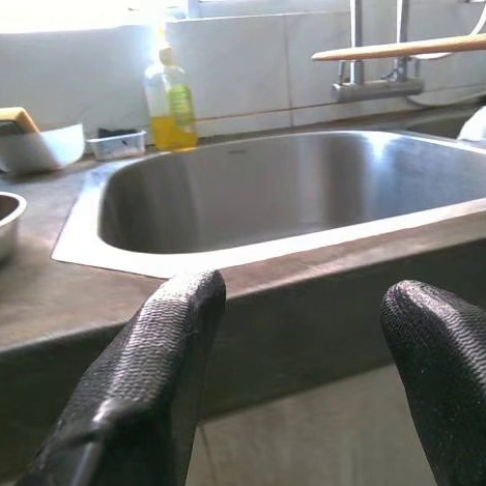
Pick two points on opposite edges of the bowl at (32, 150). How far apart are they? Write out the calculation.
Real size: about 5.3 cm
Edge pixels: (31, 133), (35, 172)
Apparent size = sqrt((35 - 31)^2 + (172 - 133)^2) = 39 px
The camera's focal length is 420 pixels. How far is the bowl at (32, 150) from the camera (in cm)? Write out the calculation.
Distance = focal length * real size / apparent size = 420 * 5.3 / 39 = 57.1 cm
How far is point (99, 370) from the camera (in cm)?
6.3
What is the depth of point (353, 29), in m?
0.641
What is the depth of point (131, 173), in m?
0.583
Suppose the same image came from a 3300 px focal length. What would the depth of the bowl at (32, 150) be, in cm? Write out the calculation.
Distance = focal length * real size / apparent size = 3300 * 5.3 / 39 = 448.5 cm
